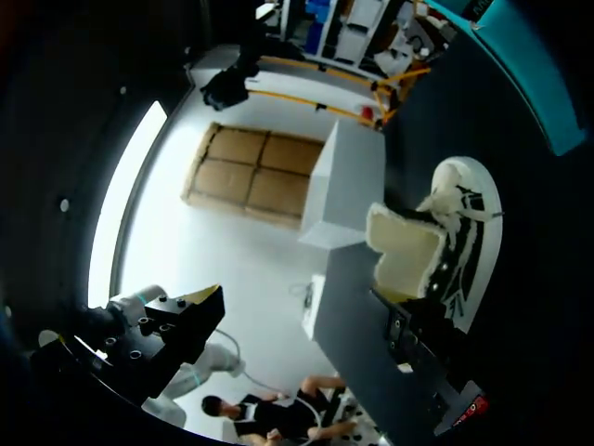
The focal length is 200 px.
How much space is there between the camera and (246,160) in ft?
5.25

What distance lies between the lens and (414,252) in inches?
7.46

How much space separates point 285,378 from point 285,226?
4.583 ft

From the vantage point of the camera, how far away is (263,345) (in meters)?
1.42

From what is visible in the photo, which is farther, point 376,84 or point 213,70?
point 213,70

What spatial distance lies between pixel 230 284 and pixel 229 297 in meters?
0.11

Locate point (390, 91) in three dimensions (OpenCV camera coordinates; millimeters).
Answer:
(1052, -1441, 1672)

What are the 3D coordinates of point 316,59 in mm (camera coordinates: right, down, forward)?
(217, -1769, 1633)

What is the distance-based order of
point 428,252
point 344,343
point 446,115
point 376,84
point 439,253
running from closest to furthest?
point 439,253 → point 428,252 → point 446,115 → point 344,343 → point 376,84

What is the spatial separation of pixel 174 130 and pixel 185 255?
4.639ft

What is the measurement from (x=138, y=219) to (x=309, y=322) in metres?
1.83

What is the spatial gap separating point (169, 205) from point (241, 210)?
76.4 centimetres

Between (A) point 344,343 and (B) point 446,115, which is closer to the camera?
(B) point 446,115

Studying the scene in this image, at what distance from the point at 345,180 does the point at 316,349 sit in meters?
1.59

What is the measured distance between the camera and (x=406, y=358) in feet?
0.19

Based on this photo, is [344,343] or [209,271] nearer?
[344,343]

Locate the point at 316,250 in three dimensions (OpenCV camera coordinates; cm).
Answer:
(17.0, 24.9, 161.6)

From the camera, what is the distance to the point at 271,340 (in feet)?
4.70

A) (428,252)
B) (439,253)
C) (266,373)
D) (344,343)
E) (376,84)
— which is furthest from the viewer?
(376,84)

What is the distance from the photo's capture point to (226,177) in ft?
5.09

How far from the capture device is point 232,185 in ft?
5.06

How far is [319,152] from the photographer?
1662 millimetres

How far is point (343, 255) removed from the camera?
61.7 centimetres
